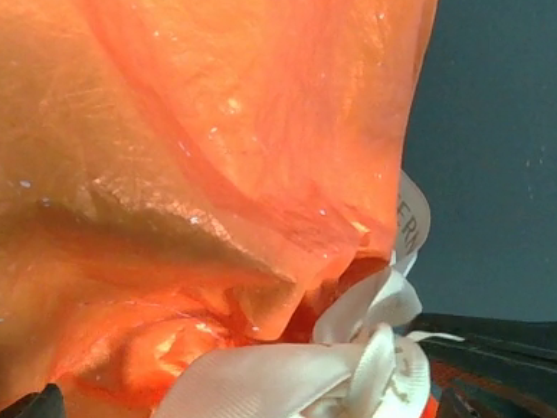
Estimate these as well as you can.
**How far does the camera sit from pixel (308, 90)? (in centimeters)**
14.4 centimeters

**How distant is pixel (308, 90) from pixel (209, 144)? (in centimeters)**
4.1 centimeters

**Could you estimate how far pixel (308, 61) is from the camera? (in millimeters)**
142 millimeters

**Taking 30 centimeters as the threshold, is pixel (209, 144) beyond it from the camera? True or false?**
False

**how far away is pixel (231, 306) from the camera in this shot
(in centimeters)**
13.0 centimeters

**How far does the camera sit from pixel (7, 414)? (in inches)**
3.0 inches

